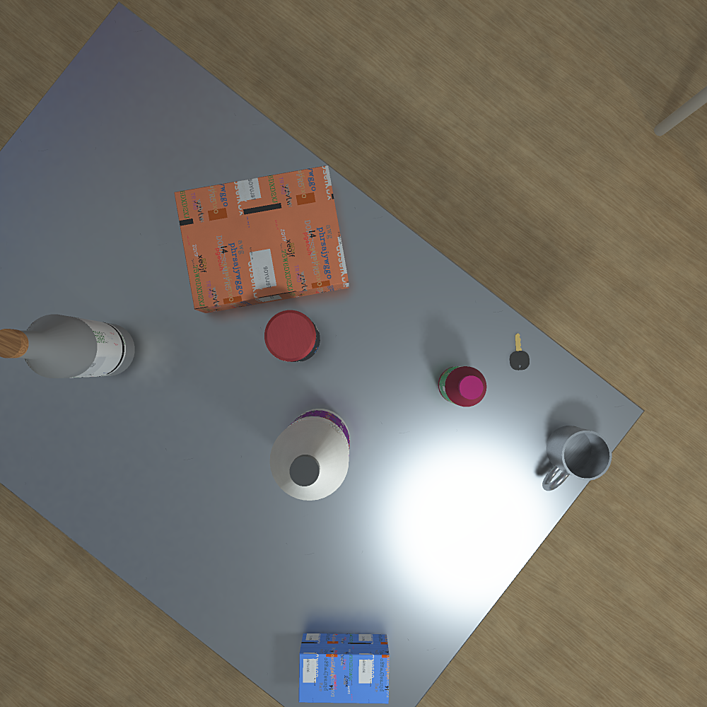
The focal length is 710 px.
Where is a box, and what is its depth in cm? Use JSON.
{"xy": [261, 240], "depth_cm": 95.2}
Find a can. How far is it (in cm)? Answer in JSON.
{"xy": [291, 336], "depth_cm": 90.1}
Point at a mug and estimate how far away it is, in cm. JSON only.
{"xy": [578, 455], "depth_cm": 101.6}
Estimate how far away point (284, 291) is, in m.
0.951
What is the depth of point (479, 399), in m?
0.926
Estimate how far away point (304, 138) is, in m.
1.732
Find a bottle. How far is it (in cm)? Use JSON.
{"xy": [462, 385], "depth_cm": 89.5}
